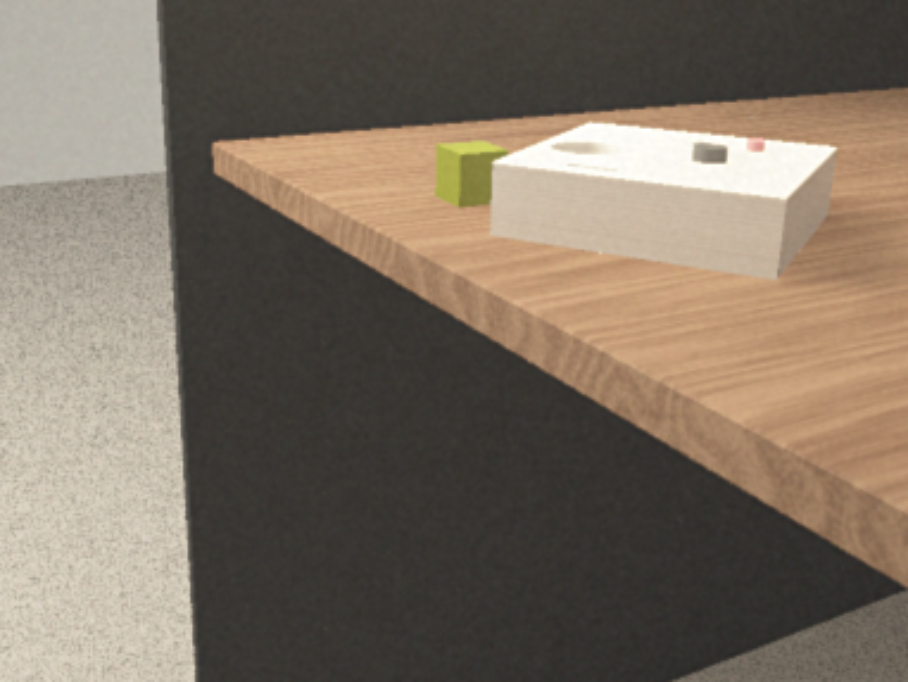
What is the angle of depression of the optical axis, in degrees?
about 21 deg
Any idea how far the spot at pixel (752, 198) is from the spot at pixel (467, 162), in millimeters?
about 215 mm
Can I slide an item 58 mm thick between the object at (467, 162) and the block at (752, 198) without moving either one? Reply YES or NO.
NO
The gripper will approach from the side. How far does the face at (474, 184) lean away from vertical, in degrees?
about 0 deg
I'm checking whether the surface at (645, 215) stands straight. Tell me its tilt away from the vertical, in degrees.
about 0 deg
